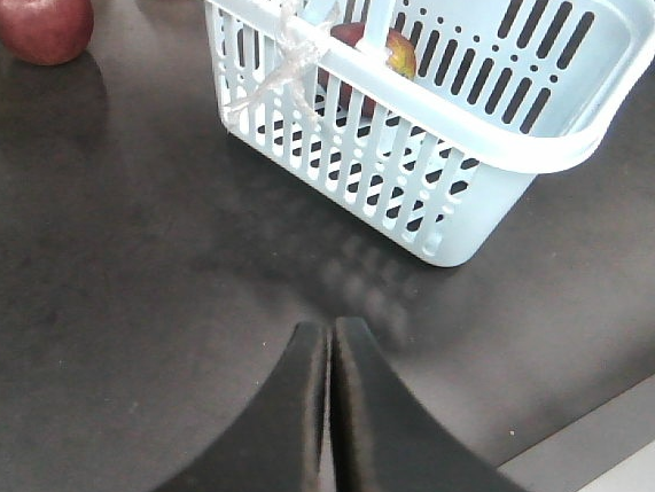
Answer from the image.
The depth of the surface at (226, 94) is 393 millimetres.
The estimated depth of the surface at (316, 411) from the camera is 84 millimetres.
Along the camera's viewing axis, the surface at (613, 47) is 365 millimetres out.
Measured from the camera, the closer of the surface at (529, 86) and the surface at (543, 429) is the surface at (543, 429).
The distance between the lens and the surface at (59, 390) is 322 millimetres.
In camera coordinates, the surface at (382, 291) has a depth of 384 millimetres.
